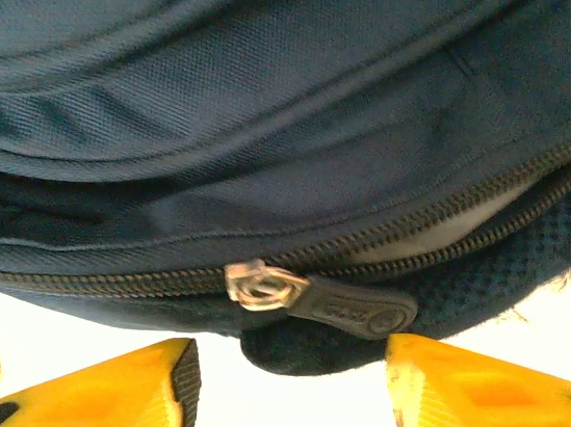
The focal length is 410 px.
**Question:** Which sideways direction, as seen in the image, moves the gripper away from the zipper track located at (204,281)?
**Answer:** Right.

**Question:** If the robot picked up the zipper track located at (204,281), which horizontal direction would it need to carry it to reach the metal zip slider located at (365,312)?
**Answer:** Right.

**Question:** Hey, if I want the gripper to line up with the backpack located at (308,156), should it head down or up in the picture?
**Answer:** Up.

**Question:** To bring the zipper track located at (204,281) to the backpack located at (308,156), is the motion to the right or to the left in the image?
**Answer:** Right.

